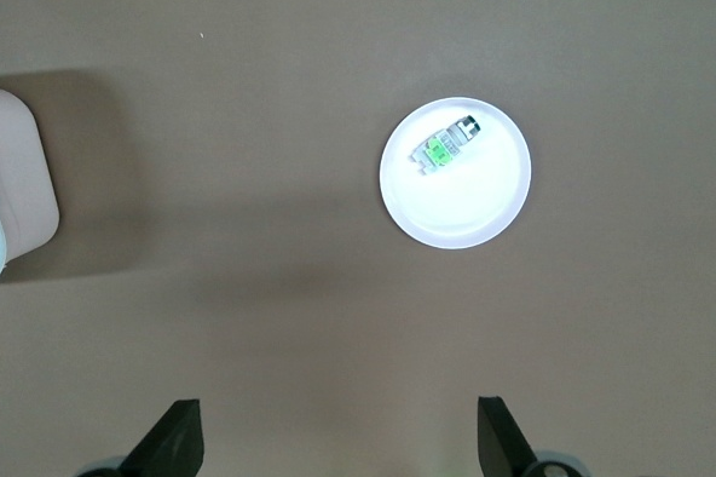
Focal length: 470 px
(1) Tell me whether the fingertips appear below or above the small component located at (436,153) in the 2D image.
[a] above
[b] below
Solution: b
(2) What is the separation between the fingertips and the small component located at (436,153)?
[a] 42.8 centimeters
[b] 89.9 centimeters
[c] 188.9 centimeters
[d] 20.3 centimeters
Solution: a
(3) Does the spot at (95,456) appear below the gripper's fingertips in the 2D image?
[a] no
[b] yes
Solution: b
